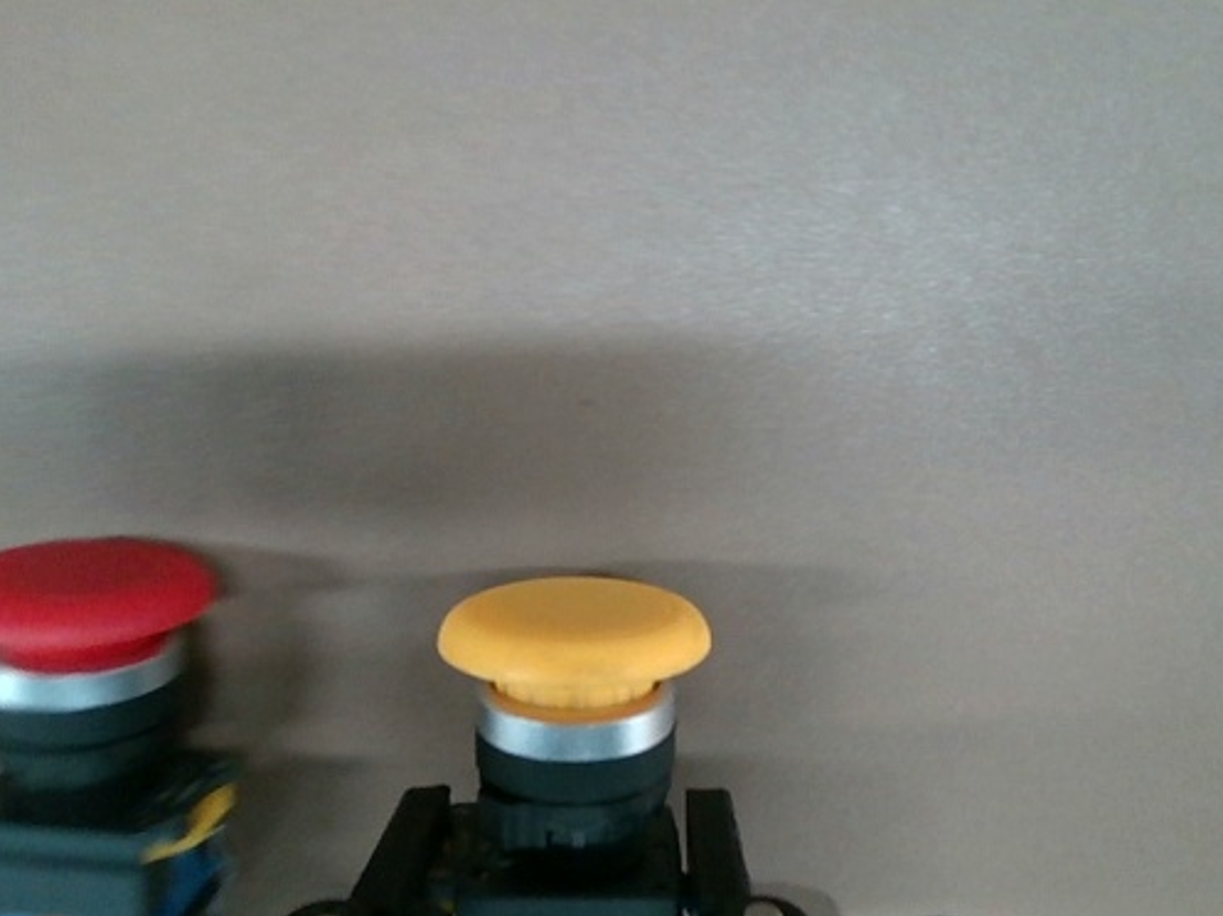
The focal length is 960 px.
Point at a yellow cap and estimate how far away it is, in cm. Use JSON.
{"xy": [554, 641], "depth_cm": 12.9}
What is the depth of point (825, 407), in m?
0.160
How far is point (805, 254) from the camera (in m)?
0.156
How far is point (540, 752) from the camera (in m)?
0.128
